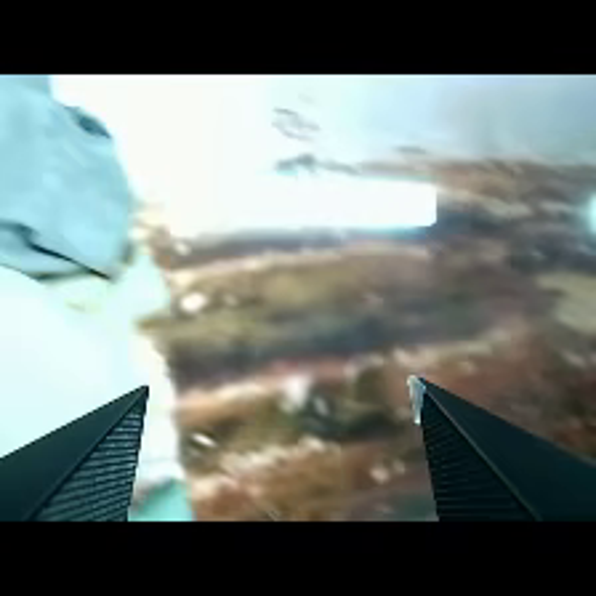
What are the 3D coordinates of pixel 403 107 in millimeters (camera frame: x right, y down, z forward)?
(86, -137, 437)

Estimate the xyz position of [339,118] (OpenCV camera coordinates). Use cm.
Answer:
(4.1, -12.5, 42.1)

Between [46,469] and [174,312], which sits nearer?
[46,469]

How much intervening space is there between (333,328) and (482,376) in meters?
0.123

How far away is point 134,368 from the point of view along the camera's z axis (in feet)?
1.244

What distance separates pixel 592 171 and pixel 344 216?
8.52 inches

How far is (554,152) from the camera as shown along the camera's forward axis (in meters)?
0.486

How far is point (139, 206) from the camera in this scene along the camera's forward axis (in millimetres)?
379

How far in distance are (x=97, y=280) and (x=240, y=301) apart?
3.46 inches

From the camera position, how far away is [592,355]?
0.495 meters

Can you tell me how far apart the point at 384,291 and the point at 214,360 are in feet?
0.416

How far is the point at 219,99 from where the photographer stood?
1.294 feet

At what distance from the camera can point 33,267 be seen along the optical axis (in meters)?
0.353

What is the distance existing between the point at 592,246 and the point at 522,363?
11.0 cm

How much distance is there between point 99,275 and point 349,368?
17.2 centimetres

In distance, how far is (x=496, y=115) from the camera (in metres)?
0.468

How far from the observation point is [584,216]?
0.492 metres

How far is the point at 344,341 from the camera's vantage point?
16.78 inches

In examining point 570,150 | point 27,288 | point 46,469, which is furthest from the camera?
point 570,150

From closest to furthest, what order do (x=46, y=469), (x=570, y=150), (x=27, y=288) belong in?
(x=46, y=469) < (x=27, y=288) < (x=570, y=150)

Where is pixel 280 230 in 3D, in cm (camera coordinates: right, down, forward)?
(0.2, -5.0, 40.9)

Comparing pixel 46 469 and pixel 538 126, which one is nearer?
pixel 46 469

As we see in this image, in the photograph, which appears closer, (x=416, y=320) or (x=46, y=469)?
(x=46, y=469)
